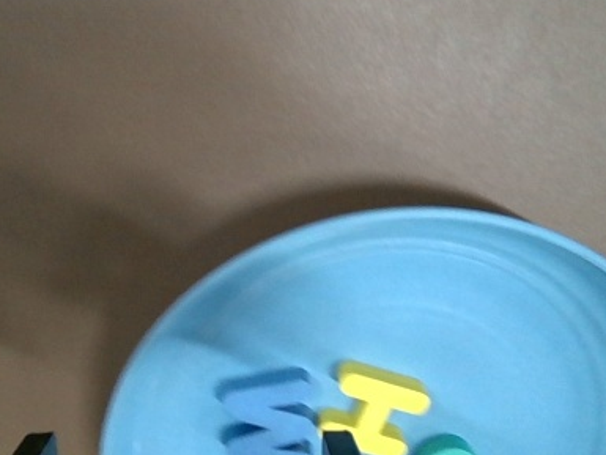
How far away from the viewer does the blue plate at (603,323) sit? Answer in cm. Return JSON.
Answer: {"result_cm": 20.3}
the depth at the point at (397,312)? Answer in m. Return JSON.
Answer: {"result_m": 0.204}
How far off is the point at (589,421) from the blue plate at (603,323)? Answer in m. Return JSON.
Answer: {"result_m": 0.041}
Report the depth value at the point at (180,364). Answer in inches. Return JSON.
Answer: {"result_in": 7.8}
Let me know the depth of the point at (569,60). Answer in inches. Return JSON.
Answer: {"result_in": 7.4}
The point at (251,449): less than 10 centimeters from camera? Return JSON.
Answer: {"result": false}
